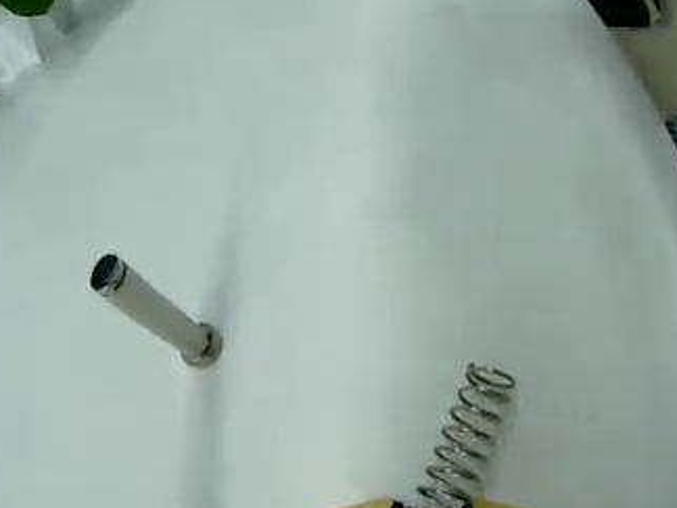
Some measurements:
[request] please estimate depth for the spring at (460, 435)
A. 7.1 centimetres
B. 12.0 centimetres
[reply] B.
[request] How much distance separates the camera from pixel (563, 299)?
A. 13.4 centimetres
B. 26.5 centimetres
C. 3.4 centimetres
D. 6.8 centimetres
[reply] A.
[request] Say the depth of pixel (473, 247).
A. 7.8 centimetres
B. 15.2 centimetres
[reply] B.
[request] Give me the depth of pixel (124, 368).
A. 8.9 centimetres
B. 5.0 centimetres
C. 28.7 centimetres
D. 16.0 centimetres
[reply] D.
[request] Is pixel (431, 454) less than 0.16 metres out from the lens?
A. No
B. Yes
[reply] B.
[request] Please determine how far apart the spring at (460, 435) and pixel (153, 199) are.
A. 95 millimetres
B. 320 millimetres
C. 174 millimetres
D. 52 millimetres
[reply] C.
